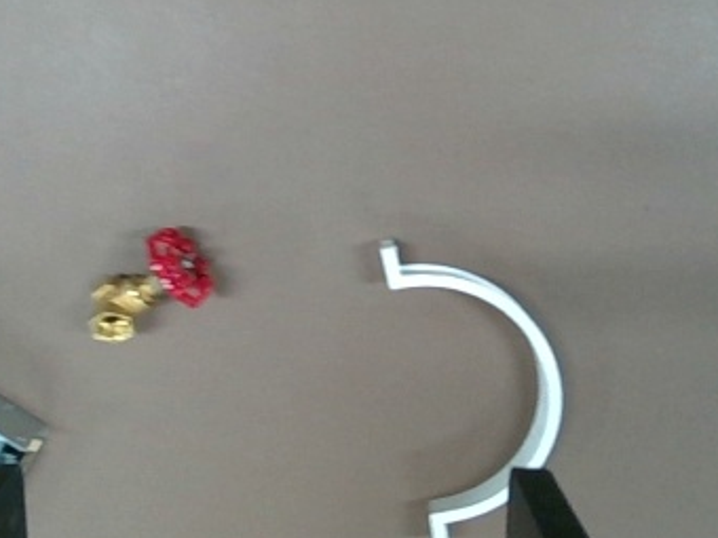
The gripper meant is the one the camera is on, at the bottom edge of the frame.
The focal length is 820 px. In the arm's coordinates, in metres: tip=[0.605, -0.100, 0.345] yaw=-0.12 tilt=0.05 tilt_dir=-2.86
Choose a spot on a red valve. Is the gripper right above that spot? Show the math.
Red valve: pixel (165, 281)
Going straight down, the gripper lands at: (328, 241)
Offset right in the image ≈ -0.094 m
Offset up in the image ≈ -0.015 m
Image right, in the arm's axes = (cos(yaw), sin(yaw)) = (cos(-0.12), sin(-0.12)) = (0.993, -0.120)
Image up, in the arm's axes = (-sin(yaw), cos(yaw)) = (0.120, 0.993)
Move = offset right · image right + offset up · image up = -0.094 · (0.993, -0.120) + (-0.015) · (0.120, 0.993) = (-0.095, -0.004) m
Target = tip + move = (0.605, -0.100) + (-0.095, -0.004) = (0.510, -0.104) m
Distance to move = √((-0.095)² + (-0.004)²) = 0.095 m
Lined up (within 0.02 m)? 0.095 ≥ 0.02, so no
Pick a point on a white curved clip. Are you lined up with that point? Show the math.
White curved clip: pixel (548, 393)
Going straight down, the gripper lands at: (328, 241)
Offset right in the image ≈ 0.132 m
Offset up in the image ≈ -0.090 m
Image right, in the arm's axes = (cos(yaw), sin(yaw)) = (cos(-0.12), sin(-0.12)) = (0.993, -0.120)
Image up, in the arm's axes = (-sin(yaw), cos(yaw)) = (0.120, 0.993)
Move = offset right · image right + offset up · image up = 0.132 · (0.993, -0.120) + (-0.090) · (0.120, 0.993) = (0.120, -0.105) m
Target = tip + move = (0.605, -0.100) + (0.120, -0.105) = (0.725, -0.205) m
Distance to move = √(0.120² + (-0.105)²) = 0.159 m
Lined up (within 0.02 m)? 0.159 ≥ 0.02, so no
